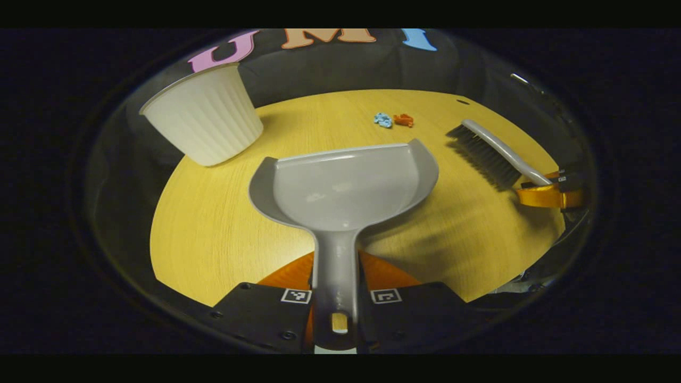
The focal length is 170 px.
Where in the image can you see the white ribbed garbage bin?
(205, 116)

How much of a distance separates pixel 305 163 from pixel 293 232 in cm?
10.2

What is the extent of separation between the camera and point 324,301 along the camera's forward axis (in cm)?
8.8

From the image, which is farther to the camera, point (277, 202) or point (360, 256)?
point (277, 202)

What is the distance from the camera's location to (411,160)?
0.190 m

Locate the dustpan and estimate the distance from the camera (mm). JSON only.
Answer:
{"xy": [345, 186], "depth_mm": 189}

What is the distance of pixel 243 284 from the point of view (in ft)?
0.232

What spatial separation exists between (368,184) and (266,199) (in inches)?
4.62

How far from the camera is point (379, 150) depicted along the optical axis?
0.204 m

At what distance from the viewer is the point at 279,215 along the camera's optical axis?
0.165 m

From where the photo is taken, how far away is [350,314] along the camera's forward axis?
80 millimetres

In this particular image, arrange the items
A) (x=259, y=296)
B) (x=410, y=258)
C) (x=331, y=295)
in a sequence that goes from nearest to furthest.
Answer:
(x=259, y=296)
(x=331, y=295)
(x=410, y=258)

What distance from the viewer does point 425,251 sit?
147 millimetres

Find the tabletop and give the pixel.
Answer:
(223, 234)

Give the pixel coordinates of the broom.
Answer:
[492,154]

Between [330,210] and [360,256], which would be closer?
[360,256]

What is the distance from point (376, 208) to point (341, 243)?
0.206 feet

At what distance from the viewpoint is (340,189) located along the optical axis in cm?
18.8

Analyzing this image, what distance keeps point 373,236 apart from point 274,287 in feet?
0.377

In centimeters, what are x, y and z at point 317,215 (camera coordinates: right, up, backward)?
(-2.4, -2.6, -17.4)

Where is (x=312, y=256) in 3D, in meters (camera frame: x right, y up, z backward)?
(-0.023, -0.057, -0.124)
